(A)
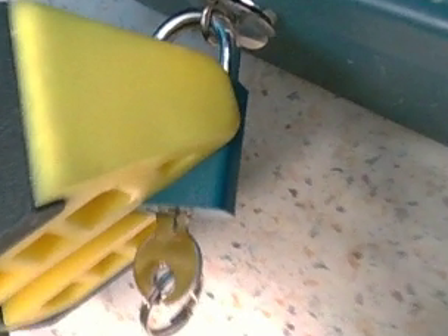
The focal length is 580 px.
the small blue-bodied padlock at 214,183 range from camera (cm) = 10.3
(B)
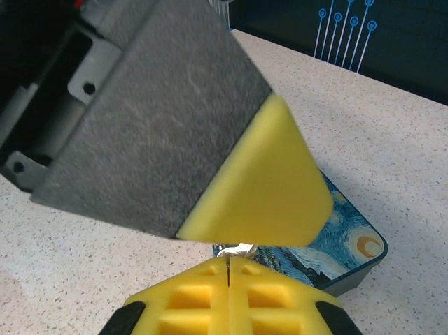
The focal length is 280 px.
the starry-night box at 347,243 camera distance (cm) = 23.8
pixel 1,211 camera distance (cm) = 39.1
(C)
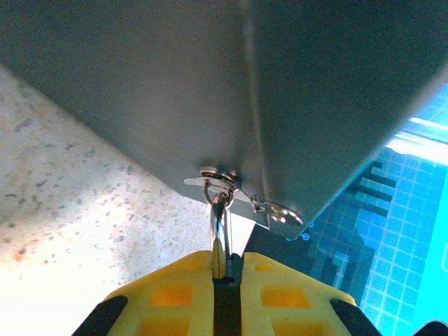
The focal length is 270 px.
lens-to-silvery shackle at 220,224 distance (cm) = 7.8
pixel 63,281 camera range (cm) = 11.0
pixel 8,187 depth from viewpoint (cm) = 7.6
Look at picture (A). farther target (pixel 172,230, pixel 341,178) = pixel 341,178
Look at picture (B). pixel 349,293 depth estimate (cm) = 28.1
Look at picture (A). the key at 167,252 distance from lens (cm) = 10.6
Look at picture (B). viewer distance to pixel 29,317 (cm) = 28.9
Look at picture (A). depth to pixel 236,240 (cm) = 16.2
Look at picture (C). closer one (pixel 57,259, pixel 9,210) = pixel 9,210
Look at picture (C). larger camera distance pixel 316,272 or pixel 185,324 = pixel 316,272
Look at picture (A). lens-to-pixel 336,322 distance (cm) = 14.4
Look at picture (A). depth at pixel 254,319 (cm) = 15.4
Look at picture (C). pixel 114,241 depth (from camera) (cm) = 13.4
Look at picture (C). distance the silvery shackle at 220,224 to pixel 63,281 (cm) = 7.8
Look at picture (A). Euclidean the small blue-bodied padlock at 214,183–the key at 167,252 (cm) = 1.6
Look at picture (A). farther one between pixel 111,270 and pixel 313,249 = pixel 313,249
